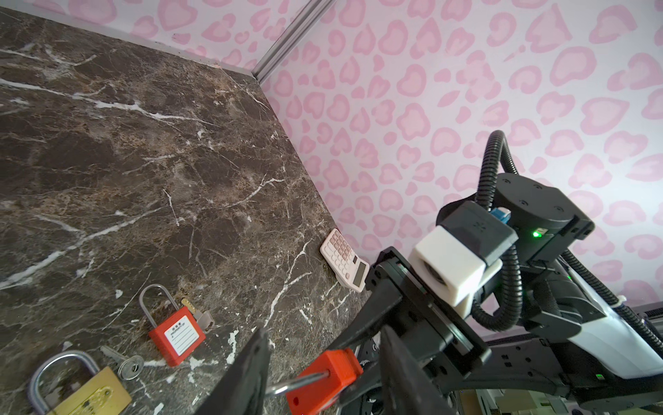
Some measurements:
Would a 11 centimetres advance of the gripper leave its fingertips short of the spot where they're even with the brass padlock located at 102,396?
no
After the gripper moves 14 centimetres in its pointing direction, are the fingertips short of the point level with the small key located at 130,369?
no
Is the claw currently positioned right of the small key located at 130,369?
yes
Could you check whether the gripper is right or left of the brass padlock located at 102,396 in this image?
right
